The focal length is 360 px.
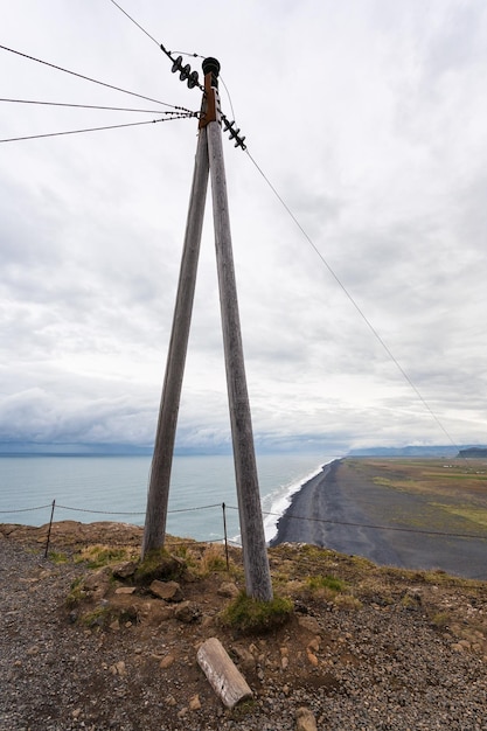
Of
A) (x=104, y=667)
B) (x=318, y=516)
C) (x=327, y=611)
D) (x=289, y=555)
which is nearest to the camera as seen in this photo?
(x=104, y=667)

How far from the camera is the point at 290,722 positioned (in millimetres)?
3977

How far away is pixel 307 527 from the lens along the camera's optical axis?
30750mm

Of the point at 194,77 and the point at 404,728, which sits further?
the point at 194,77

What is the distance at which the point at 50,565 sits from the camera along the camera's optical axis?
10.8 meters

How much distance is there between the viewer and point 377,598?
7781 mm

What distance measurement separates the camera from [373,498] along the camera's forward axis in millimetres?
49219

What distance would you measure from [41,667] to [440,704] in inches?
210

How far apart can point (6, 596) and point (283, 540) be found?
2192 cm

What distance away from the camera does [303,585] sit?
26.6ft

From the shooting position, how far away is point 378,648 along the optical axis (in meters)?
5.46

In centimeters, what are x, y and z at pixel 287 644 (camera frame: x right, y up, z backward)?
(65, -407, -520)

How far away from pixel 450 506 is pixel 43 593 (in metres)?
46.3

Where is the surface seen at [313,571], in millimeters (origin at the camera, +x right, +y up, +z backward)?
(2080, -6119, -10547)

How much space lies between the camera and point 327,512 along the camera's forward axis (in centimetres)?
3981

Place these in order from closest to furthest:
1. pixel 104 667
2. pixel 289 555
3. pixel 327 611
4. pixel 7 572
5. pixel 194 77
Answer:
pixel 104 667
pixel 327 611
pixel 194 77
pixel 7 572
pixel 289 555

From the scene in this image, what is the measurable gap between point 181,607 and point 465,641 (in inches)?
188

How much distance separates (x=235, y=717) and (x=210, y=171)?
873cm

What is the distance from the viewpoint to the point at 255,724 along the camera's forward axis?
3949 millimetres

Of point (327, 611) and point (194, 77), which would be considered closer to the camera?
point (327, 611)

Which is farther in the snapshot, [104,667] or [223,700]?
[104,667]

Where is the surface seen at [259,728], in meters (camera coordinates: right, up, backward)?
(0.18, -3.97, -3.89)

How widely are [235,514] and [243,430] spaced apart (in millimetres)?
41076
